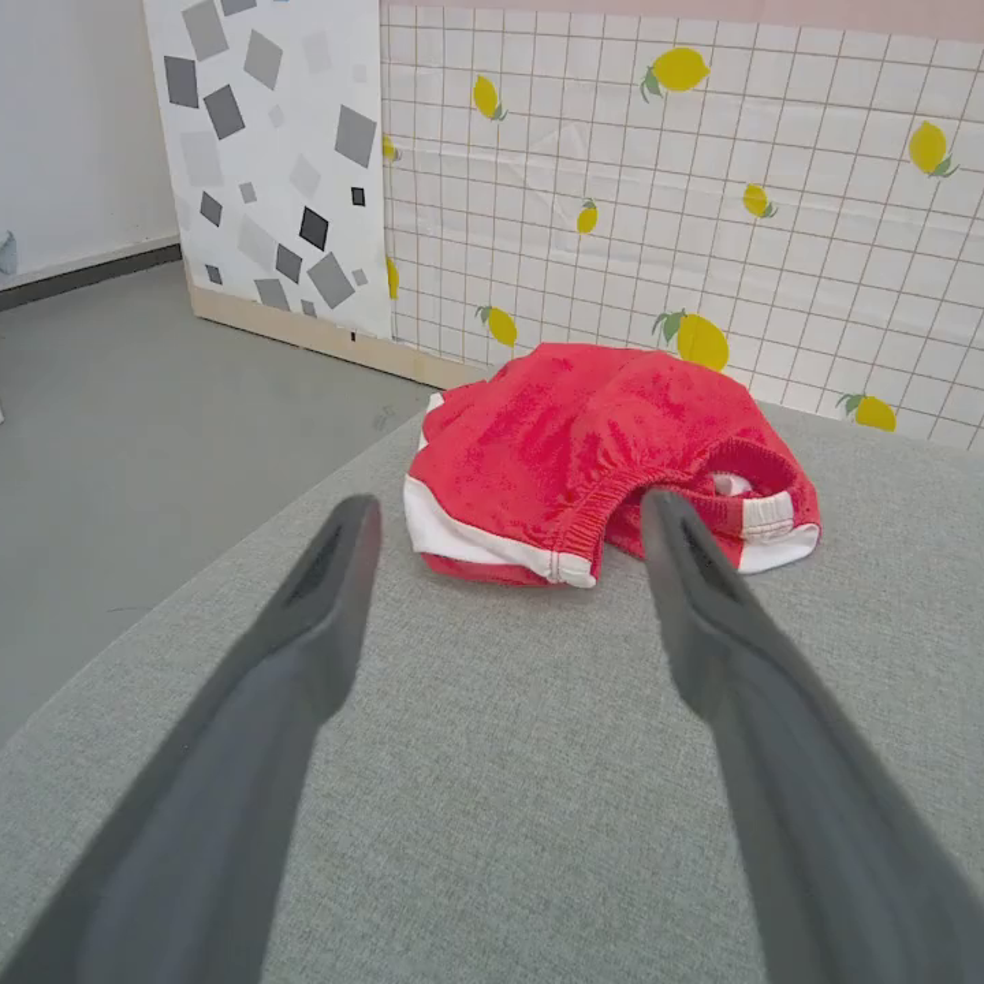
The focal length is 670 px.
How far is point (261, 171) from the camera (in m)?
1.226
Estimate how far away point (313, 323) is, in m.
1.345
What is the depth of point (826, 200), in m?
0.833
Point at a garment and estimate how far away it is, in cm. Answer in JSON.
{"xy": [597, 451], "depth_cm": 31.2}
